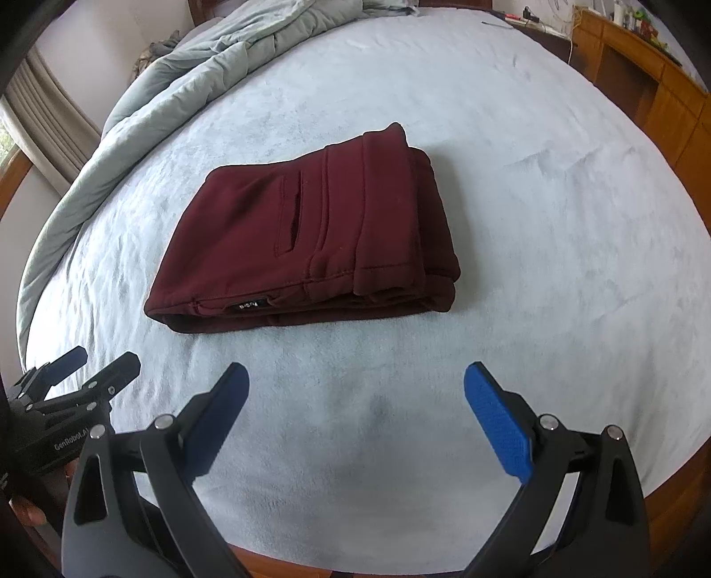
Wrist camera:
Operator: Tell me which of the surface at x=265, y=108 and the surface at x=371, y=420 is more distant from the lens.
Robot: surface at x=265, y=108
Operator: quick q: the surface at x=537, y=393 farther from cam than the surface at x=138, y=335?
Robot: no
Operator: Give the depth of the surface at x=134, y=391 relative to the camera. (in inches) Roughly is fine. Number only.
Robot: 10
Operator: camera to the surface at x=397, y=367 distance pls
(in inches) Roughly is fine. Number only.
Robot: 8
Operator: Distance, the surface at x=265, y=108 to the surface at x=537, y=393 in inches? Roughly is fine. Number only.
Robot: 26
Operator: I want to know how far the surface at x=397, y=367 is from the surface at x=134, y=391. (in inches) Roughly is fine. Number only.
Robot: 13
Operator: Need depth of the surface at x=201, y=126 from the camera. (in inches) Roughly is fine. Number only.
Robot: 20
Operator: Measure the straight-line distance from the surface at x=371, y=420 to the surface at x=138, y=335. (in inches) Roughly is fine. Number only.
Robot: 12
